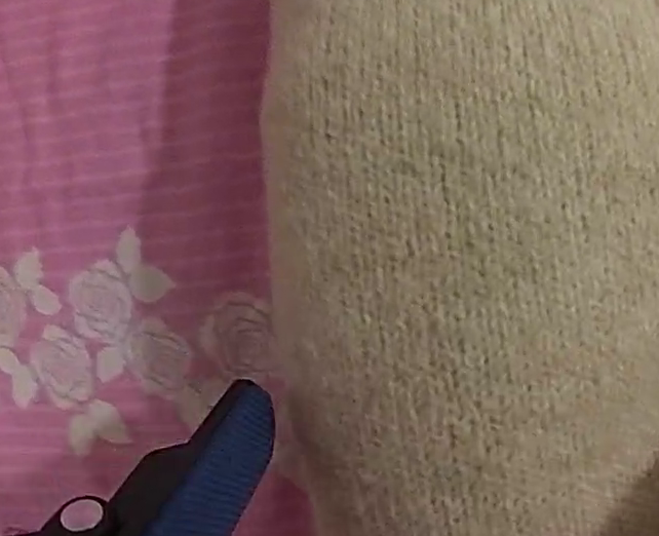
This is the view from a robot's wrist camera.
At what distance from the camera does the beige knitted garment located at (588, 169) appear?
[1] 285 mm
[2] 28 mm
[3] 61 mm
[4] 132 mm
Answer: [4]
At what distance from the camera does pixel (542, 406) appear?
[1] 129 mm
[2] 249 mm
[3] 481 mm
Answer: [1]
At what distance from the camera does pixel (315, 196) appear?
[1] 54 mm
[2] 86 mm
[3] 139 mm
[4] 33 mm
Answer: [3]
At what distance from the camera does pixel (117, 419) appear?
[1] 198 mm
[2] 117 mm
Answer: [1]
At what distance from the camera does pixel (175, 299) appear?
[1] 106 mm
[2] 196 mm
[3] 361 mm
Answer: [2]
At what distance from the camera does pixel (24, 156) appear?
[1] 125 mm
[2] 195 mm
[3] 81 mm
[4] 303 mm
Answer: [2]
